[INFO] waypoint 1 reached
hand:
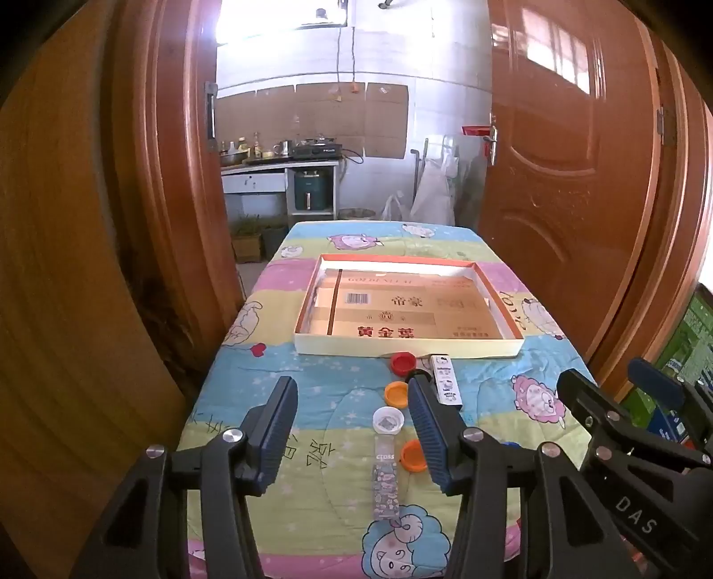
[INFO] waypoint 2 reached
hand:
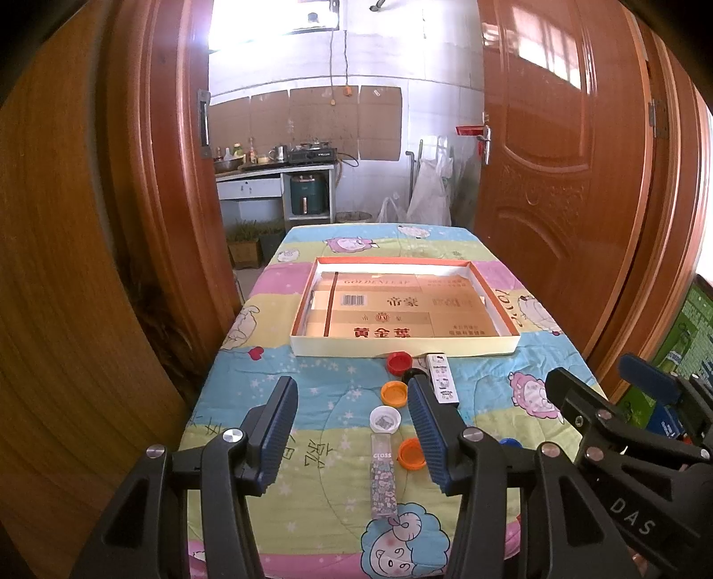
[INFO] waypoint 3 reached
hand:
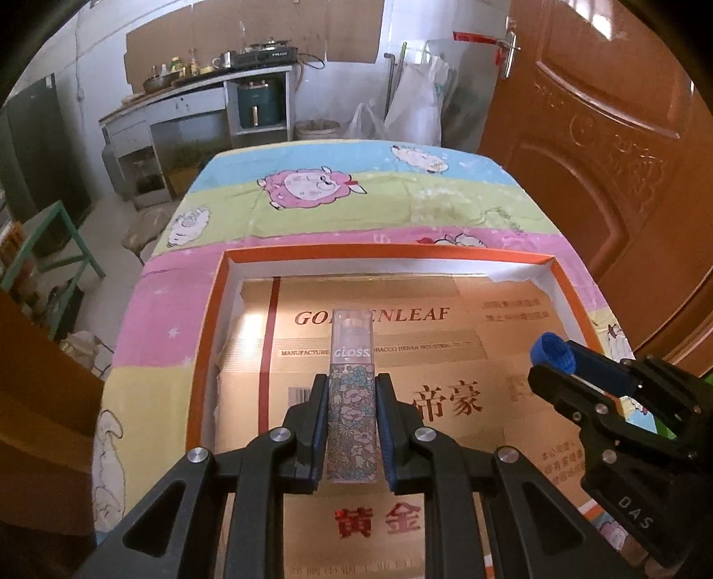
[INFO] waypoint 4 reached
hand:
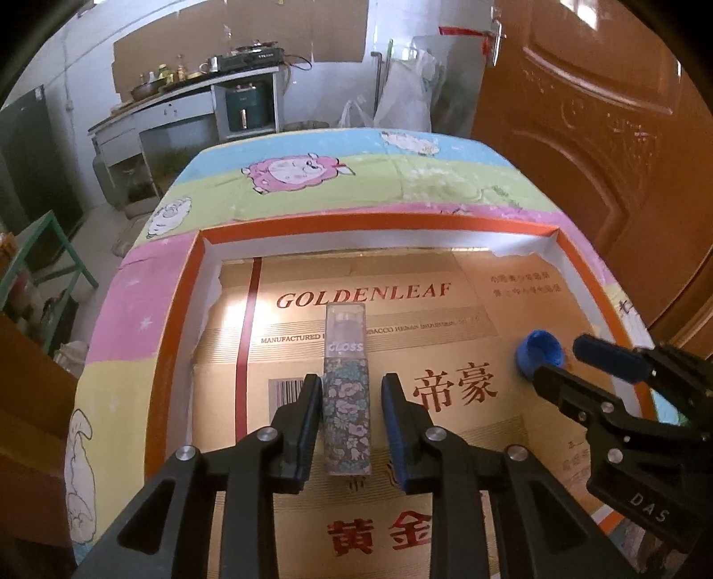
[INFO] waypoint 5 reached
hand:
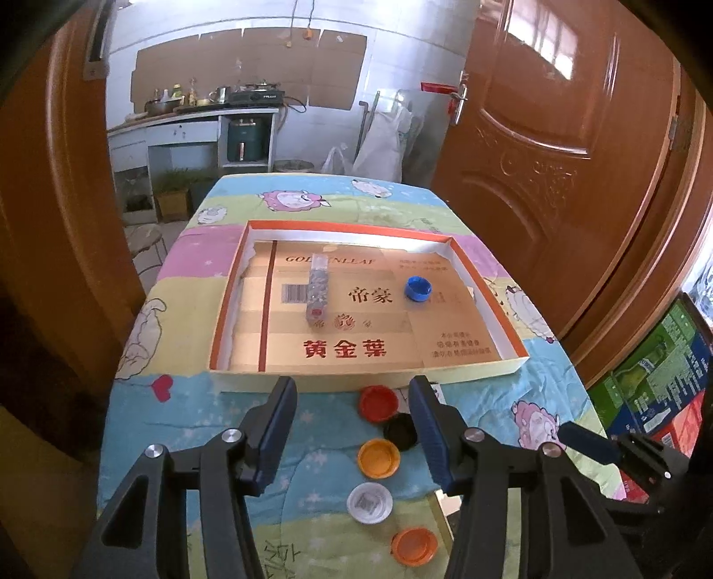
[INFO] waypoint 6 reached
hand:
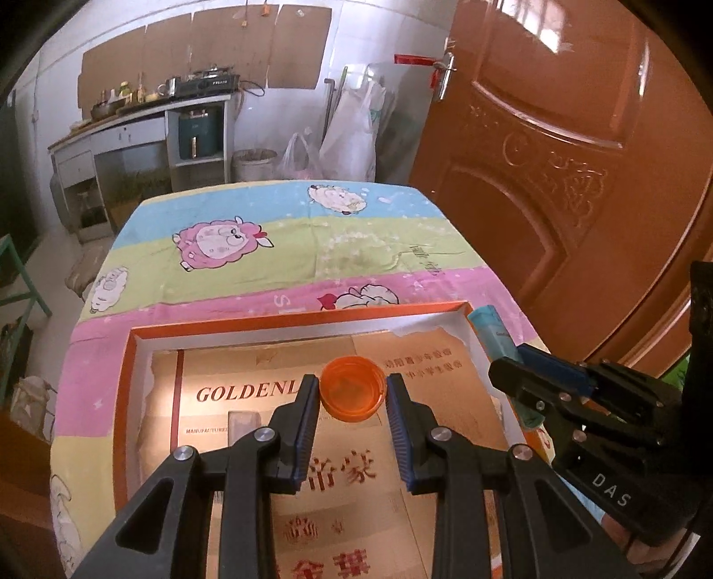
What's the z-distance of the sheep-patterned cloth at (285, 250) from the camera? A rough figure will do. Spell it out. Three hundred one millimetres.
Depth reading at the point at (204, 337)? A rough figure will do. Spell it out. One hundred ninety millimetres.
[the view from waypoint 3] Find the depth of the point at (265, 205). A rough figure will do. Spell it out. Two hundred seventy-eight millimetres.
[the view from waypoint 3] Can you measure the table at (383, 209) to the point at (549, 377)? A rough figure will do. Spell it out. Two hundred thirty-three millimetres.
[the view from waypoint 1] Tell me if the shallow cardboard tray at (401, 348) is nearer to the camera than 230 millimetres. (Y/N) N.
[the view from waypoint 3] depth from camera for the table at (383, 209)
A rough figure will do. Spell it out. Two hundred eighty-two millimetres.
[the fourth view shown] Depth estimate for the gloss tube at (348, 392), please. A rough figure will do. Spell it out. One hundred ten millimetres.
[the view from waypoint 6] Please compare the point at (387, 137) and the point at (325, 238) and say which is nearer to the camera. The point at (325, 238).
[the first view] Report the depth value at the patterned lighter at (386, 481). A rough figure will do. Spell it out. One hundred ninety-two millimetres.
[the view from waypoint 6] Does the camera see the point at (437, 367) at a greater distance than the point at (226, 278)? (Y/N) N.
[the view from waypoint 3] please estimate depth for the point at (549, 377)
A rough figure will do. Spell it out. One hundred eleven millimetres.
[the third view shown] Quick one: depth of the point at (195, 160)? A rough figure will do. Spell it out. One thousand three hundred thirteen millimetres.
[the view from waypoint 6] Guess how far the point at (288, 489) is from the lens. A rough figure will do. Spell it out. Sixty-seven millimetres.
